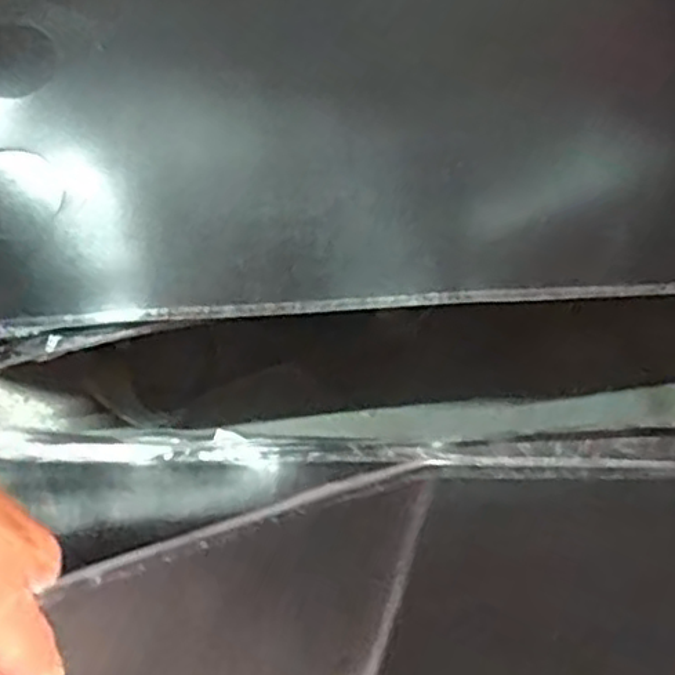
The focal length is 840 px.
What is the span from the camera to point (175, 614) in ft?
1.584

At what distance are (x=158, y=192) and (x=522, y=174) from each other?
38.8cm

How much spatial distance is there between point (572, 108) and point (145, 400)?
1.924 feet

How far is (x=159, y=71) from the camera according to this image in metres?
0.809

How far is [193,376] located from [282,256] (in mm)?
284

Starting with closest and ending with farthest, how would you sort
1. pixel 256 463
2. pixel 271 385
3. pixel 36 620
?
pixel 36 620 → pixel 256 463 → pixel 271 385

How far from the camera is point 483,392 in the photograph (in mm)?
1085

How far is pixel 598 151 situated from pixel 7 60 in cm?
63.8

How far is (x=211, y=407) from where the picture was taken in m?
1.023

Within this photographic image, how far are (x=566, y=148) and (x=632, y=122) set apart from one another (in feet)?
0.249

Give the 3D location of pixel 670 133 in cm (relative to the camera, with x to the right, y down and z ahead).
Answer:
(35.1, -22.2, 93.3)

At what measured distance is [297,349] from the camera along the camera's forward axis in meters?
1.036

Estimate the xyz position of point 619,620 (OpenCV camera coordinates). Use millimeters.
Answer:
(226, 228, 771)

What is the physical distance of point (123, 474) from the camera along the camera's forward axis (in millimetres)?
751

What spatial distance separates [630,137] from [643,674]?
521 mm

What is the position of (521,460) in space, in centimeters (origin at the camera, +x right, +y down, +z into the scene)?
(15.8, 10.4, 79.4)

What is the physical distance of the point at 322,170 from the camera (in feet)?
2.638

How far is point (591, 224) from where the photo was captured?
91.2cm

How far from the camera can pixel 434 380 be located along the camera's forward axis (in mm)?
1071

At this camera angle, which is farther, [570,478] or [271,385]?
[271,385]

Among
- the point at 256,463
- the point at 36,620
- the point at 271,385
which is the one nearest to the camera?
the point at 36,620

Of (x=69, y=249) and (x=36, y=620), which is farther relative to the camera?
(x=69, y=249)

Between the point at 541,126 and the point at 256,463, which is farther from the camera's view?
the point at 541,126
